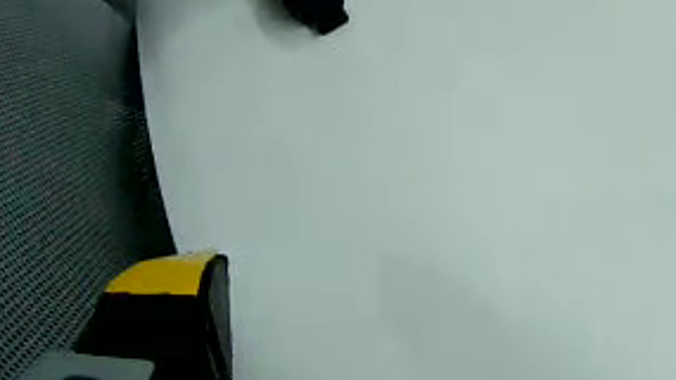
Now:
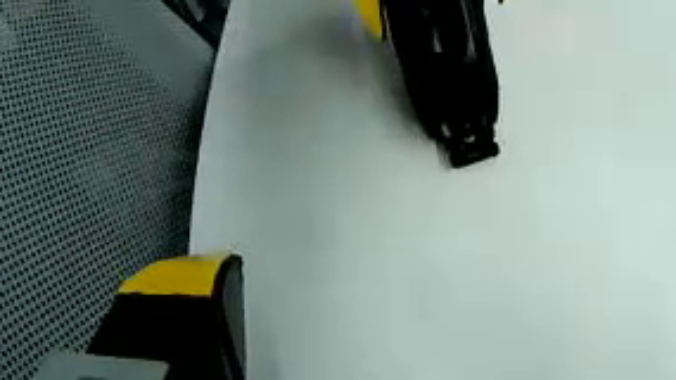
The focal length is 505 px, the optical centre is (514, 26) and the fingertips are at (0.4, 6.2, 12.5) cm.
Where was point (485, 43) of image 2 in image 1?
out of view
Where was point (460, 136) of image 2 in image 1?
[323, 13]
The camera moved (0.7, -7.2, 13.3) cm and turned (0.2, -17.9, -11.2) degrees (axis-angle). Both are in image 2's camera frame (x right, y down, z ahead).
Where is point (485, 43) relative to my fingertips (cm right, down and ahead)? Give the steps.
Match in image 1: out of view, so can't triangulate
Depth ~ 22.4 cm
Right of the camera = (x - centre x) * depth / focal length = (485 - 514) * 22.4 / 505 = -1.3 cm
Down from the camera = (y - centre y) * depth / focal length = (43 - 26) * 22.4 / 505 = 0.8 cm
From the fingertips = (right, down, depth) - fingertips = (-1.3, 0.8, 22.4) - (0.4, 6.2, 12.5) = (-1.7, -5.4, 9.9) cm
Between the fingers? no
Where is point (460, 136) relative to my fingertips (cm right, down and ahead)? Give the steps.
Match in image 1: (323, 13)
Lens distortion: small
Corrected for the turn = (323, 13) rotated by (-0.2, 17.9, 11.2) degrees = (494, -4)
Shift in y = -4 - 136 = -140 px
Pixels from centre = -4 - 26 = -30 px
Depth = (focal length * move down - pixels from centre * move ahead) / shift = (505 * (-7.2) - (-30) * 13.3) / (-140) = (-3636 - (-399)) / (-140) = -3237 / (-140) = 23.1 cm
Right of the camera = (x - centre x) * depth / focal length = (460 - 514) * 23.1 / 505 = -2.5 cm
Down from the camera = (y - centre y) * depth / focal length = (136 - 26) * 23.1 / 505 = 5.0 cm
From the fingertips = (right, down, depth) - fingertips = (-2.5, 5.0, 23.1) - (0.4, 6.2, 12.5) = (-2.9, -1.2, 10.6) cm
Between the fingers? no
